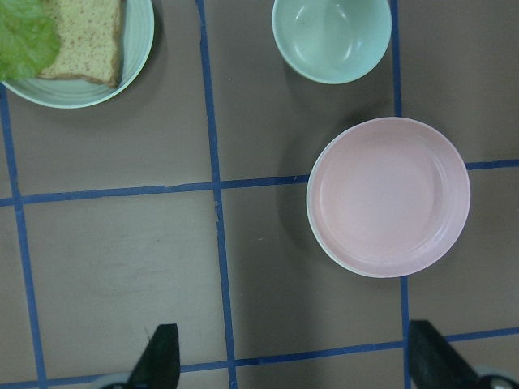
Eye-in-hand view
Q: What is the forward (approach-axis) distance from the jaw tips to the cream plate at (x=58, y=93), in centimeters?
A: Approximately 29.9 centimeters.
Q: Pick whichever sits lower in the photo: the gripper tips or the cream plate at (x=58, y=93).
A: The gripper tips are lower in the photo.
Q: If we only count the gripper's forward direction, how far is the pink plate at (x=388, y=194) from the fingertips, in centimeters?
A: 33.9 centimeters in the pointing direction.
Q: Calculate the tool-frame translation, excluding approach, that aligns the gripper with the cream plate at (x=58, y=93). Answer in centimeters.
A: Go 25.4 centimeters left and 14.5 centimeters up.
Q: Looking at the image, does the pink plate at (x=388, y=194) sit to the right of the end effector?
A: yep
